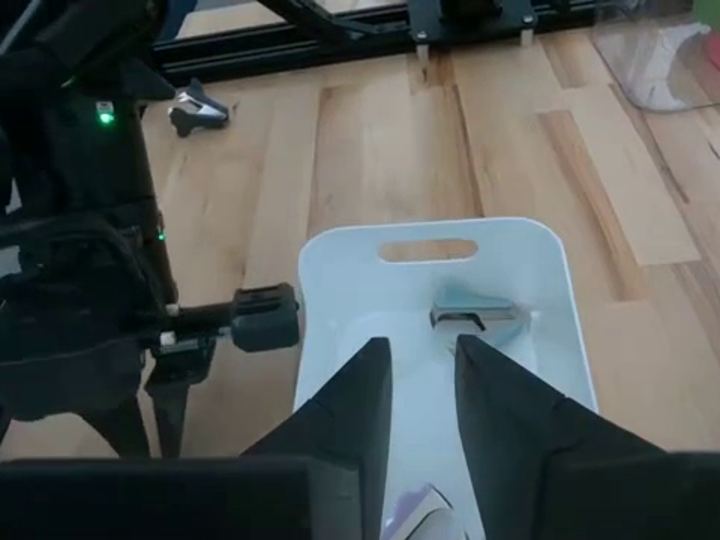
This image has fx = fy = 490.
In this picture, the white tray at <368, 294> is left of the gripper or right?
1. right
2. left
2
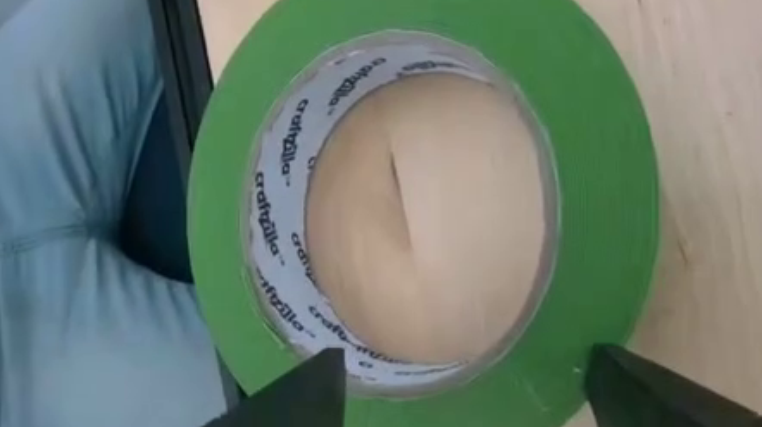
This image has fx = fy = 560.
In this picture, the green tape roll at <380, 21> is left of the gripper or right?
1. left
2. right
1
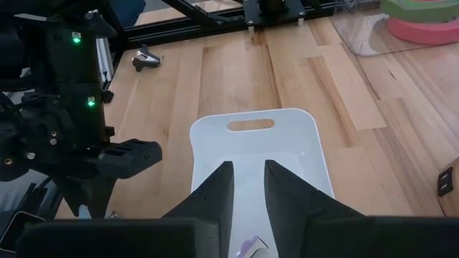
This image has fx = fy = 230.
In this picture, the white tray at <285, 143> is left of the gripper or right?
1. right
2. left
1
